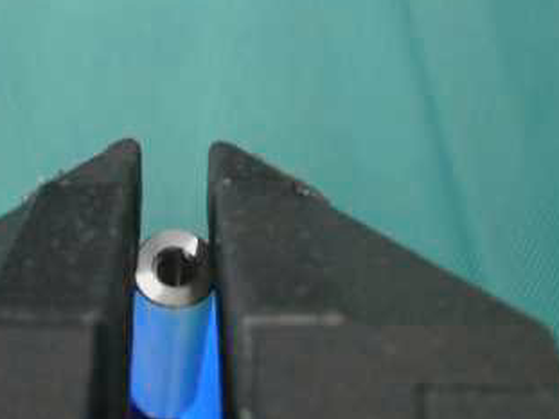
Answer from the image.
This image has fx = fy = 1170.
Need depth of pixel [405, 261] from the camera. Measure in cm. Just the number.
11.1
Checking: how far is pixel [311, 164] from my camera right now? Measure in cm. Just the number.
29.3
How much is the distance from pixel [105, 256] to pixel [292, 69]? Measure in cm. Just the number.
19.7
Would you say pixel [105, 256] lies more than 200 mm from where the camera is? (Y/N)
N
